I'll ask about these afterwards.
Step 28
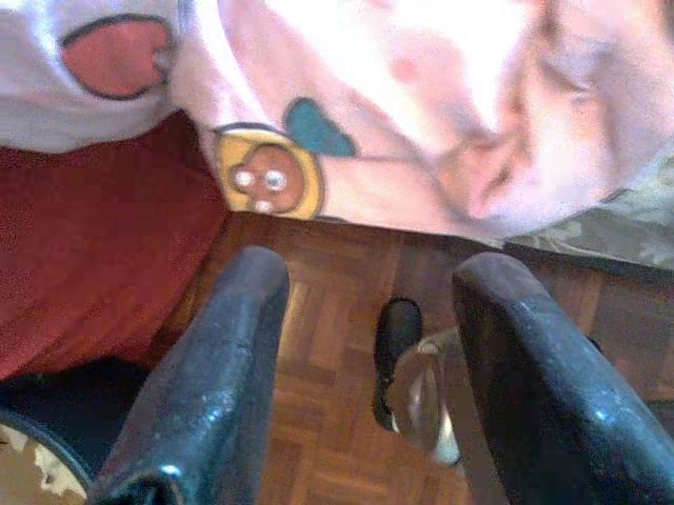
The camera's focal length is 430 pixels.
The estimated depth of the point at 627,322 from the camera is 0.64 m.
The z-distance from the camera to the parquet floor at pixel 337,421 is 0.68 m.
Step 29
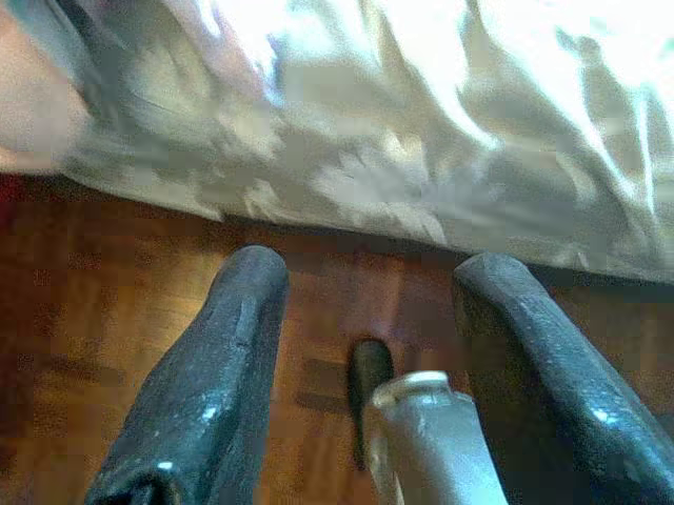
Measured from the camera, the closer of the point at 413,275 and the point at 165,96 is the point at 165,96.
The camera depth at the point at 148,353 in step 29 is 0.65 m.
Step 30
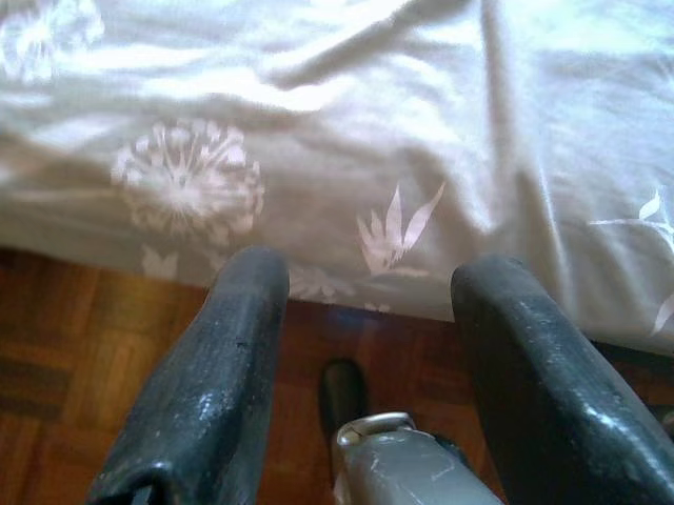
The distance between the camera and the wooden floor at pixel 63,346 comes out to 0.65 m.
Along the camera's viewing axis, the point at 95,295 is 0.66 m out.
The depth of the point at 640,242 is 0.25 m.
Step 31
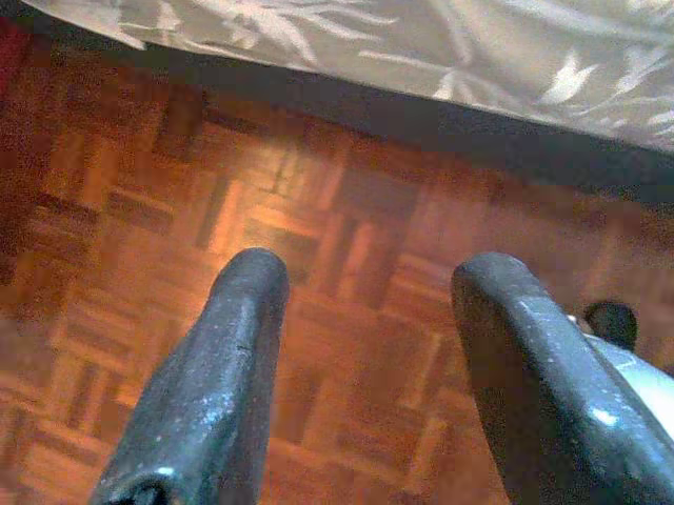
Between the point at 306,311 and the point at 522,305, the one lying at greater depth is the point at 306,311.
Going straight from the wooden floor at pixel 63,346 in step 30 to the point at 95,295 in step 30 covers 0.09 m.
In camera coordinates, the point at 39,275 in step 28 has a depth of 0.37 m.
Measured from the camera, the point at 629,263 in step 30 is 0.25 m away.
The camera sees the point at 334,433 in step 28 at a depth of 0.68 m.
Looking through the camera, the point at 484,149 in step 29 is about 0.27 m away.
